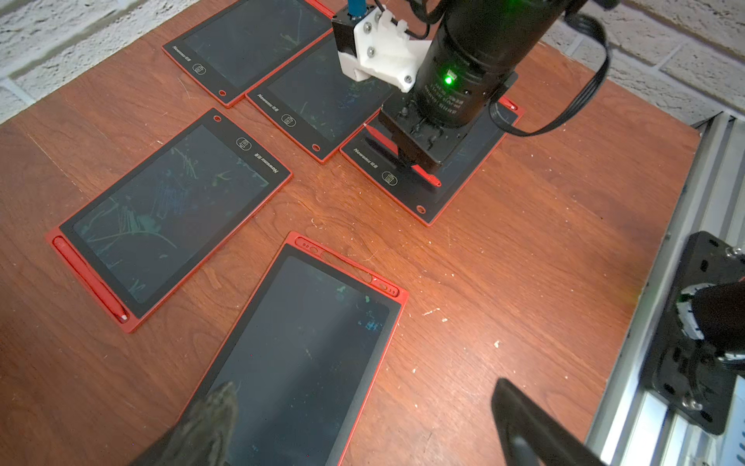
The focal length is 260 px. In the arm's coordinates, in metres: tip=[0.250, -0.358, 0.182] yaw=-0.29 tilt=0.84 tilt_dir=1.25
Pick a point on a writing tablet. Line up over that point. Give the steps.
Writing tablet: pixel (133, 243)
Where the gripper would land: (362, 363)
Error right in the image ≈ -0.240 m
Error up in the image ≈ 0.107 m
Image right, in the arm's axes = (cos(yaw), sin(yaw)) = (cos(-0.29), sin(-0.29)) = (0.958, -0.286)
Image up, in the arm's axes = (-sin(yaw), cos(yaw)) = (0.286, 0.958)
Move = error right × image right + error up × image up = -0.240 × (0.958, -0.286) + 0.107 × (0.286, 0.958) = (-0.199, 0.171) m
New position = tip + move = (0.250, -0.358) + (-0.199, 0.171) = (0.051, -0.187) m
Distance to move = √((-0.199)² + 0.171²) = 0.262 m
Lined up to begin with (within 0.02 m)? 0.262 ≥ 0.02, so no
